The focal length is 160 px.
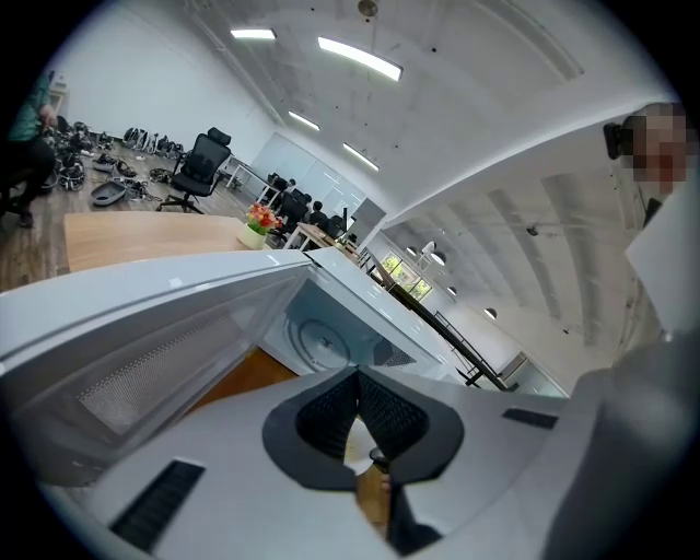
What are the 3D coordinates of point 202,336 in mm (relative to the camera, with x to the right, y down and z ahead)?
(-132, 48, 113)

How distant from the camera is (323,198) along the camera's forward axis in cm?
483.2

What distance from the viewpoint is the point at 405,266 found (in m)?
5.929

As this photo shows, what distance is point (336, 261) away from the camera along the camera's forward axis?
14.71 inches

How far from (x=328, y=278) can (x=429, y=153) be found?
4210 mm

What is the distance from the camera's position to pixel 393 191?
4.927 meters

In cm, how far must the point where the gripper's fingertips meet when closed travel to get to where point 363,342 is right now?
43.6

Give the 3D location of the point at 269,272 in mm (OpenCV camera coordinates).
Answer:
(-78, -9, 146)

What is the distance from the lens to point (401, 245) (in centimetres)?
619.6

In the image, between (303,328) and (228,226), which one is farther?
(228,226)

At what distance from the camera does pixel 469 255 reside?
4849 mm

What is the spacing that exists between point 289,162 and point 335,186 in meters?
1.706

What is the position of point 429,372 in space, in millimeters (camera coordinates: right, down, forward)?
(166, 194, 312)

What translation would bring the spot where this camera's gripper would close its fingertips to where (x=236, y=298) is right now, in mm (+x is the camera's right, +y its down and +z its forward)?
(-105, -40, 13)

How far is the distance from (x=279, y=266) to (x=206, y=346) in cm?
11.7

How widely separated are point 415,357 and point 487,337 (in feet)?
23.082

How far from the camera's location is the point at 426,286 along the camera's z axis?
601.3 cm

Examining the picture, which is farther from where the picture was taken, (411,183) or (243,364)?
(411,183)

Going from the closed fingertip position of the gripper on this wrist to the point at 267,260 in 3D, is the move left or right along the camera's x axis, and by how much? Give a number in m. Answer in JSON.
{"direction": "left", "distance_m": 0.095}

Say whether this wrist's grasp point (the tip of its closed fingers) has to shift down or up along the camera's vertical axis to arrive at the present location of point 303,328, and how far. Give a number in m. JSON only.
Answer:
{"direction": "down", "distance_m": 0.076}

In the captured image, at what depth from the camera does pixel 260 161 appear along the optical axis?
4214mm

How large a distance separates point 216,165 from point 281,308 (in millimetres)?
2519

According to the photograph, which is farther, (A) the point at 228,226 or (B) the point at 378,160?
(B) the point at 378,160

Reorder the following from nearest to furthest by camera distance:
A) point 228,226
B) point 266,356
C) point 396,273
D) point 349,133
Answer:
point 266,356
point 228,226
point 349,133
point 396,273

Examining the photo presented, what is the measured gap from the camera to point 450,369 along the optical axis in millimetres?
306

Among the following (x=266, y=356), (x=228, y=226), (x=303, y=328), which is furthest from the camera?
(x=228, y=226)

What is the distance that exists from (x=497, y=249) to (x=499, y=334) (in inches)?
133.79
